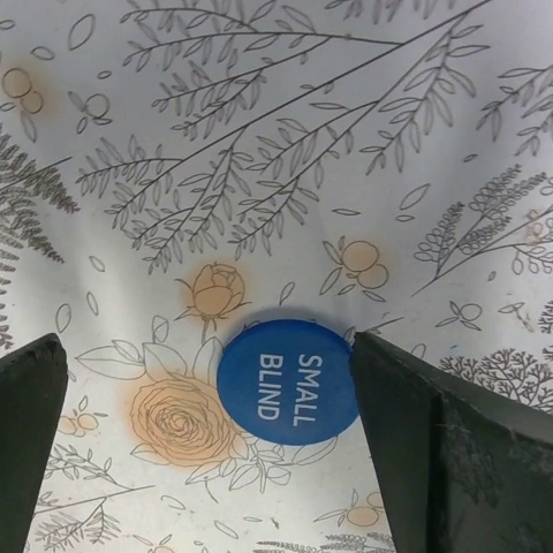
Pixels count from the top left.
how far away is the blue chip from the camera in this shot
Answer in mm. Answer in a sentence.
Looking through the camera, the blue chip is about 164 mm away.
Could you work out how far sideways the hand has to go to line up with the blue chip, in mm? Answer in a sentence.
The left-right offset of the blue chip with respect to the end effector is 26 mm right.
